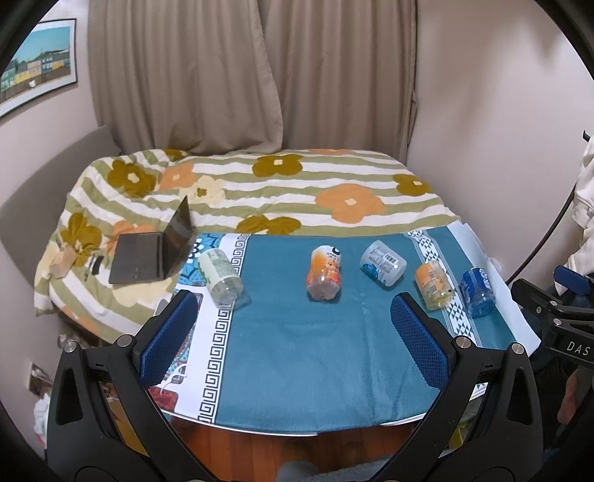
Input: Estimate how far from the lens the orange cartoon cup at (324, 272) is. Reply in plain English.
Output: Approximately 0.374 m.
Input: Estimate how far the surface at (139, 88) lies from the flowered quilt at (259, 185) in the physical scene. Reply in plain English.
Output: Roughly 1.112 m.
Input: Give me the depth of the flowered quilt at (259, 185). Reply in plain English.
Output: About 1.066 m from the camera.
Input: Which lies at the greater depth: the surface at (219, 81) or the pale white cup at (382, 262)? Reply in plain English.
Output: Probably the surface at (219, 81).
Input: Which sits further from the lens, the open laptop at (152, 248) or the surface at (355, 48)? Reply in plain English.
Output: The surface at (355, 48) sits farther back.
Input: the camera and the orange-label cup at (434, 285) less than 0.17 m apart?
Output: No
Input: From where this photo was taken, how far away is the teal cloth at (297, 352)? Reply in plain English.
Output: It's 0.323 m away.
Input: Distance of the blue cup at (476, 291) from the lens? Reply in plain English.
Output: 0.324 m.
